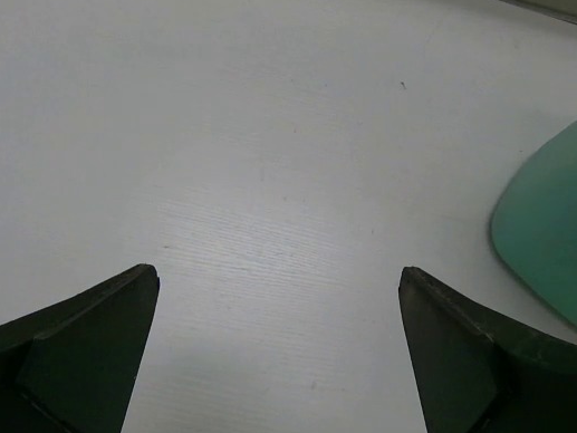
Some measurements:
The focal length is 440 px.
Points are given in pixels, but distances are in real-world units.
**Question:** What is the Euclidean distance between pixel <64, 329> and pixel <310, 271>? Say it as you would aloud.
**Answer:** thirty-one centimetres

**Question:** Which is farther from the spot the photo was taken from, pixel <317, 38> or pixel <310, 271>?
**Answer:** pixel <317, 38>

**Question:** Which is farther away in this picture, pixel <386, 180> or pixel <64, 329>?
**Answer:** pixel <386, 180>

